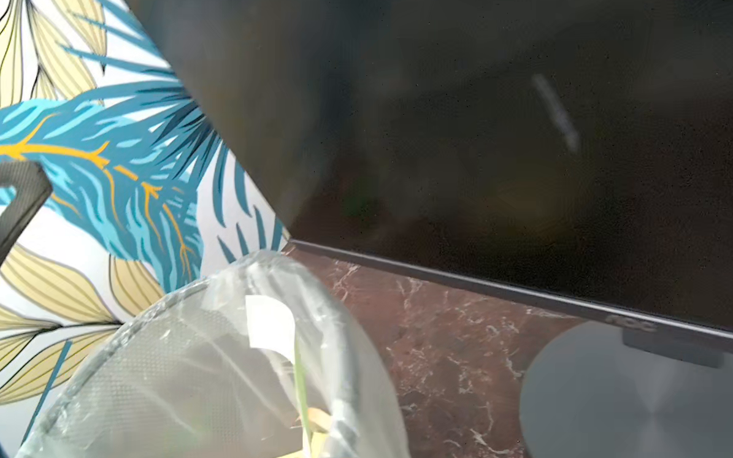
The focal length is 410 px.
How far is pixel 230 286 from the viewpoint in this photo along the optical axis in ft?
0.90

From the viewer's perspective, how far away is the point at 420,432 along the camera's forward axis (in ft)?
1.44

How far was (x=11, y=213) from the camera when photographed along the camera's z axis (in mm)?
167

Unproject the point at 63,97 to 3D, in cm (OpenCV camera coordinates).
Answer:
(-43.9, -17.7, 54.5)

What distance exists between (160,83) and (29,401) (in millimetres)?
509

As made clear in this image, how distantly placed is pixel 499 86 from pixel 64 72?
620 millimetres

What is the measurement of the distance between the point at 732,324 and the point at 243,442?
34.2 cm

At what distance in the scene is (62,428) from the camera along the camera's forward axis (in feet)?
0.81

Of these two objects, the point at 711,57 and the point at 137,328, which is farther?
the point at 137,328

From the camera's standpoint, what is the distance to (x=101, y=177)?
594 millimetres

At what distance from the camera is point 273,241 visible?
856 millimetres

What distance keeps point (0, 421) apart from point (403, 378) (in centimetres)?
58.9

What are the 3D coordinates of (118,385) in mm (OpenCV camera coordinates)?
(-184, 108, 278)

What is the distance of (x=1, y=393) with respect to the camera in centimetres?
52.8

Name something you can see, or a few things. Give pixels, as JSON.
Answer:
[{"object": "clear bag", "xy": [145, 425]}]

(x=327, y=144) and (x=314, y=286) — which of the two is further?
(x=327, y=144)

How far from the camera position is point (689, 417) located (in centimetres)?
36.0

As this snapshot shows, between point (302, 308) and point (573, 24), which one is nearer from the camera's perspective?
point (573, 24)
